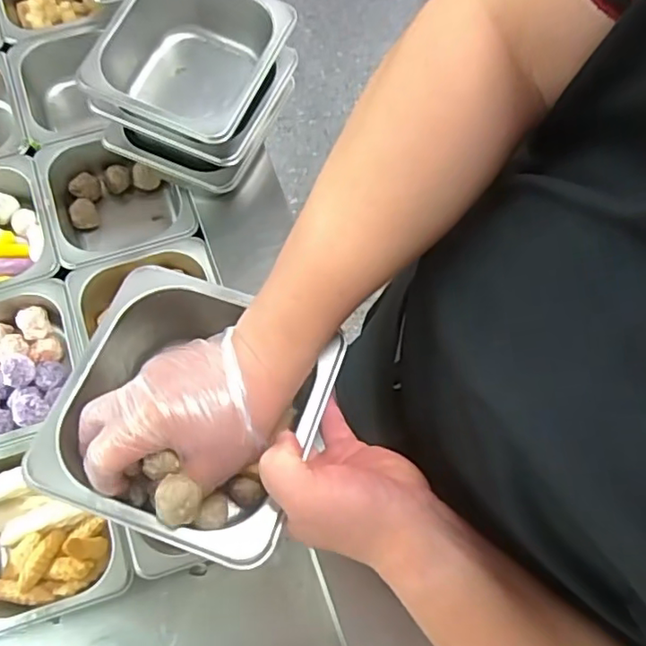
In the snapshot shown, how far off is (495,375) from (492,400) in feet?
0.041

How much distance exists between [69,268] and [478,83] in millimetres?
518

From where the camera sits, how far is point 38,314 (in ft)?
2.139

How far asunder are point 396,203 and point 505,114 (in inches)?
2.67

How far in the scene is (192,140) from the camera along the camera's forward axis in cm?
58.0

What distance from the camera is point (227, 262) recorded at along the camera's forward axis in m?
0.665

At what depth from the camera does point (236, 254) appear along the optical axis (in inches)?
26.35

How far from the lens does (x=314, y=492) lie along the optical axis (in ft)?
1.043

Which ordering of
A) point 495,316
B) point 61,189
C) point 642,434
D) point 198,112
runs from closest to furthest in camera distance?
point 642,434 → point 495,316 → point 198,112 → point 61,189

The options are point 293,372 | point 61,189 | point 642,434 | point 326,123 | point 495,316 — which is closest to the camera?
point 642,434

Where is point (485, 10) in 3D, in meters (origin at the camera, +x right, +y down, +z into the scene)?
(0.075, -0.145, 0.298)

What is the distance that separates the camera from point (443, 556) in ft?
1.041

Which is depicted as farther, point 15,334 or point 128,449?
point 15,334

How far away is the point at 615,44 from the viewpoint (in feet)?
0.884

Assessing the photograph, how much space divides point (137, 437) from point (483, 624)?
0.207 meters

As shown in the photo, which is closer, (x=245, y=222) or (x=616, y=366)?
(x=616, y=366)

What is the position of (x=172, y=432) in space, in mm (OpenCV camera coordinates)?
(-86, 62, 329)

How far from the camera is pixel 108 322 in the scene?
0.404m

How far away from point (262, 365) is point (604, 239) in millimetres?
186

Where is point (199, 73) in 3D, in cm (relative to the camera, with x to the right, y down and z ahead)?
(-13.7, -27.0, 66.5)

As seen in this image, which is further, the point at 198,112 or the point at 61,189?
the point at 61,189

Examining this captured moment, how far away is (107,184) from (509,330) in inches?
25.21

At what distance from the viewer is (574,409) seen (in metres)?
0.260
